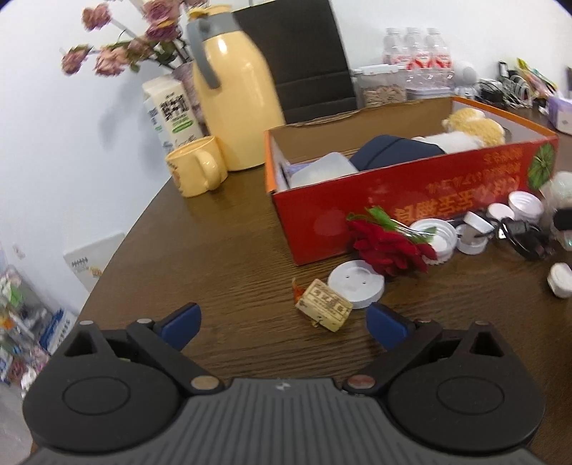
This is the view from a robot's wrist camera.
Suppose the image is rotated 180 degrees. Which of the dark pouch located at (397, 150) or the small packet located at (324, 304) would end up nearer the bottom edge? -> The dark pouch.
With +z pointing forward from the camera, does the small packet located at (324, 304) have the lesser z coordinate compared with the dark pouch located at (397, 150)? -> Yes.
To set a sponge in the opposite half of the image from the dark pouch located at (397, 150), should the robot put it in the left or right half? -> Left.
